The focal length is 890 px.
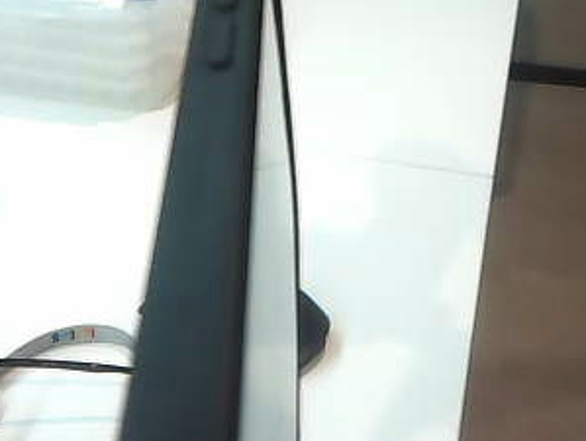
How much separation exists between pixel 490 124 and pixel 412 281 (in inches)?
9.41

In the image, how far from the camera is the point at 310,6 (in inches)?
39.93

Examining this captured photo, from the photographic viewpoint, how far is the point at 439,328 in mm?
594

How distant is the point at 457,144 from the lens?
2.547 feet

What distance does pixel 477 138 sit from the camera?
0.786 meters

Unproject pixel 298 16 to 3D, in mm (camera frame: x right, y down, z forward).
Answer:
(7, -231, 993)

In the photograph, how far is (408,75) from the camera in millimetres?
880

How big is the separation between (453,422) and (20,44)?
0.517 meters

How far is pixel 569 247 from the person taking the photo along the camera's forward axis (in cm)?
185.7

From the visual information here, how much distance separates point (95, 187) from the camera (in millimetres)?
719

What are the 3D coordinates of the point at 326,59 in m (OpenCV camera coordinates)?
(0.034, -0.166, 0.906)

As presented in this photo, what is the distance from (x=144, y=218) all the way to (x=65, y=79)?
20.2 cm

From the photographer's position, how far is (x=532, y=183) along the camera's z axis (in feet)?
6.706

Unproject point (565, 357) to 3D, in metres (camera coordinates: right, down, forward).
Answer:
(0.489, 0.245, 1.607)

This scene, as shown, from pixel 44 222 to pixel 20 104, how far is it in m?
0.189

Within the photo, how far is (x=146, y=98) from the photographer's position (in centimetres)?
81.1

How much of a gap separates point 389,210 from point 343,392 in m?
0.192

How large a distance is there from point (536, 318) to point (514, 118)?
0.748 metres
